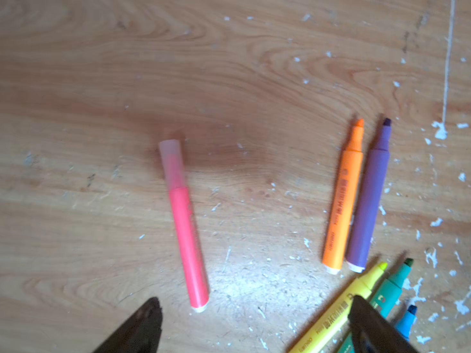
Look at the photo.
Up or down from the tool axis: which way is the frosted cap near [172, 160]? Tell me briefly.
Go up.

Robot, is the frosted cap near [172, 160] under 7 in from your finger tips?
Yes

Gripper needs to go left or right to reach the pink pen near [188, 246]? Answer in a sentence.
Relative to my fingers, the pink pen near [188, 246] is on my left.

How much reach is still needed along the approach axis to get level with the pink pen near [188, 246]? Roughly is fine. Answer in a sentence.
To be level with the pink pen near [188, 246], the gripper must still advance 3 in.

